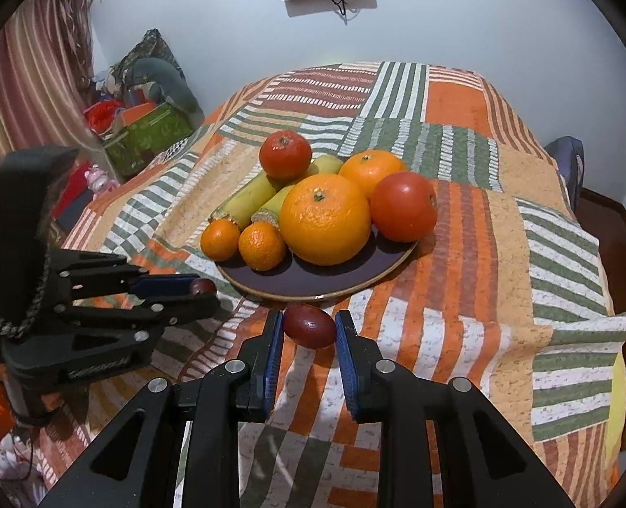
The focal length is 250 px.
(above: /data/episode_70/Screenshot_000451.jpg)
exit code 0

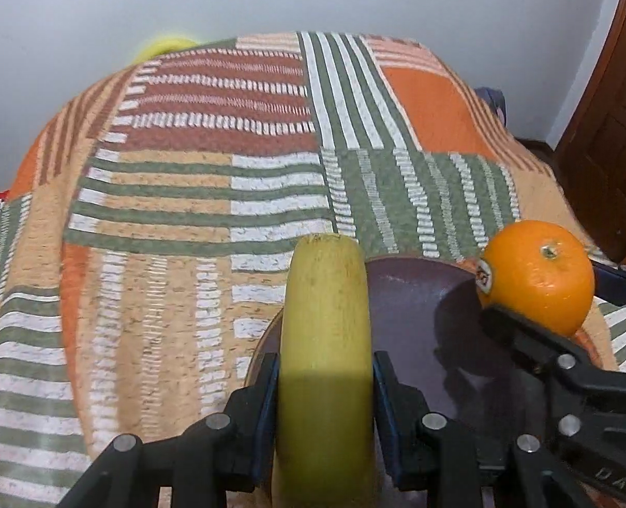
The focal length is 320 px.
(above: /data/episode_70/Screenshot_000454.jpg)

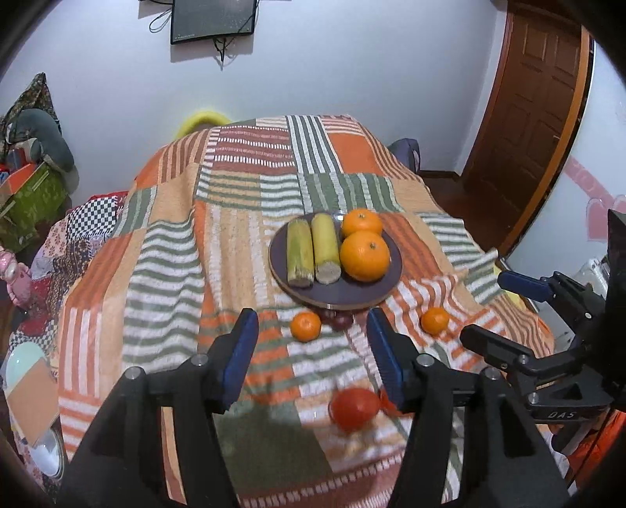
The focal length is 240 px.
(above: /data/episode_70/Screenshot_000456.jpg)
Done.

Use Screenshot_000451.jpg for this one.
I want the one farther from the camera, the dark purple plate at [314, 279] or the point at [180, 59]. the point at [180, 59]
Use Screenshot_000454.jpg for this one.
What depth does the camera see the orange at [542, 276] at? 10.7 centimetres
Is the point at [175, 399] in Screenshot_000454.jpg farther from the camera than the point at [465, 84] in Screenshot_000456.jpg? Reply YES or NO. NO
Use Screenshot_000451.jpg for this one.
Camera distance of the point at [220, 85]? 117.0 centimetres
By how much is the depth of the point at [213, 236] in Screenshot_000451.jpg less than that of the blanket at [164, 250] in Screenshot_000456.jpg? 13.2 centimetres
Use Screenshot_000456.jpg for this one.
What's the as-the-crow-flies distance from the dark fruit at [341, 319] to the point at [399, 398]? 21.5 centimetres
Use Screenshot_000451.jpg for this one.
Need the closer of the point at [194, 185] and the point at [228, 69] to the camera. the point at [194, 185]
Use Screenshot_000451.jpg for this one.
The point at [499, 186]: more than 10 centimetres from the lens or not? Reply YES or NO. YES
